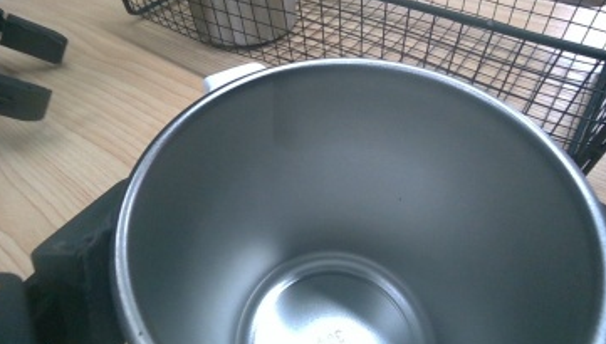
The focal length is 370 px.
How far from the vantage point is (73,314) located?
0.06 meters

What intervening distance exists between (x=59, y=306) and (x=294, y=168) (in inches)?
2.37

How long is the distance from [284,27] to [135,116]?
13.6cm

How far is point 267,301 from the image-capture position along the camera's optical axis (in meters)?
0.11

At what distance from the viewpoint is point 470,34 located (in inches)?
11.27

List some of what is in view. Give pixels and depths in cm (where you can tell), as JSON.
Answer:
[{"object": "white handle", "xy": [230, 78]}, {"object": "shiny steel cup", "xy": [353, 215], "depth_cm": 10.9}]

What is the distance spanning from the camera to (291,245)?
113 mm

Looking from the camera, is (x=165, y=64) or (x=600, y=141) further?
(x=165, y=64)

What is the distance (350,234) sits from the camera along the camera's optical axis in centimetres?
11.2

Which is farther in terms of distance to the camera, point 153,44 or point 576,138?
point 153,44

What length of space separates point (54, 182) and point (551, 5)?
0.41 metres

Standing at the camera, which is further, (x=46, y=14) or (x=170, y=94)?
(x=46, y=14)

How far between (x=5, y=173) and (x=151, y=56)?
0.14m

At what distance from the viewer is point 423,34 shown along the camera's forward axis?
0.29m

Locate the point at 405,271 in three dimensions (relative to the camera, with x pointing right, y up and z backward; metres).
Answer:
(0.030, -0.029, -0.107)

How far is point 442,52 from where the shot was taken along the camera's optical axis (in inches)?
10.73

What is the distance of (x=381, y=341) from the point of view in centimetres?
10.2

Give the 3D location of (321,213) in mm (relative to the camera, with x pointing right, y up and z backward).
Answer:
(6, -12, -109)
